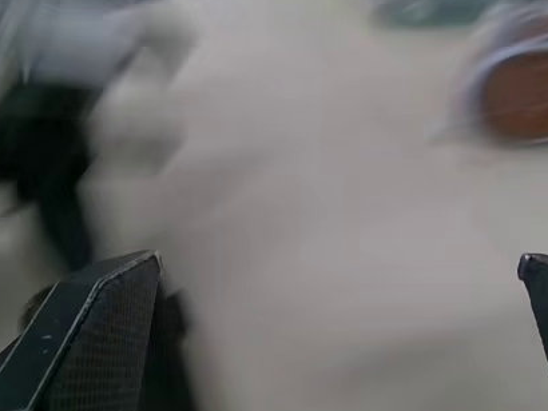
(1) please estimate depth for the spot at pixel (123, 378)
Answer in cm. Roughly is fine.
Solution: ~8 cm
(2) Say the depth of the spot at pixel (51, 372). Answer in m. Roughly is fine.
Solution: ~0.06 m
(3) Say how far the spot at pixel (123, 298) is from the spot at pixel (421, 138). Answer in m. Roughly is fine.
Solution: ~0.37 m
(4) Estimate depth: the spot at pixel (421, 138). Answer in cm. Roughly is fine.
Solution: ~42 cm
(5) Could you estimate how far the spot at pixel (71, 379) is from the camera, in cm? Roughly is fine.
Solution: ~6 cm
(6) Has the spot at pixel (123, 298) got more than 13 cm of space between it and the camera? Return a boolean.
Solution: false
